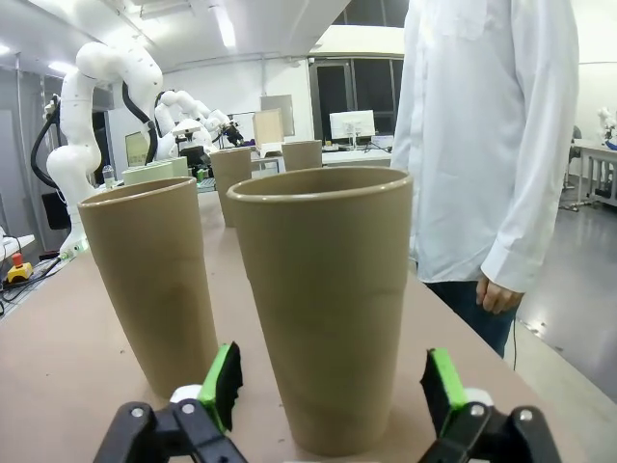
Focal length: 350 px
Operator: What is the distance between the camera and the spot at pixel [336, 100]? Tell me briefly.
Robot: 5.983 m.
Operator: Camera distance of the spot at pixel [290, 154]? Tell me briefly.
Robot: I'd say 0.692 m.
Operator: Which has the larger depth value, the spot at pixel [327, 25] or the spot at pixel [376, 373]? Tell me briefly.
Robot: The spot at pixel [327, 25] is farther.
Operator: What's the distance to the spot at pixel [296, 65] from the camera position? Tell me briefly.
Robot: Close to 5.711 m.
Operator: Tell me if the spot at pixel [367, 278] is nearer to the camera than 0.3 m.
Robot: yes
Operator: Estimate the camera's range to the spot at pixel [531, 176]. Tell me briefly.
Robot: It's 0.441 m away.
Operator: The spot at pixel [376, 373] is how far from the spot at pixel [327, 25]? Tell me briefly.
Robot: Straight line: 5.275 m.
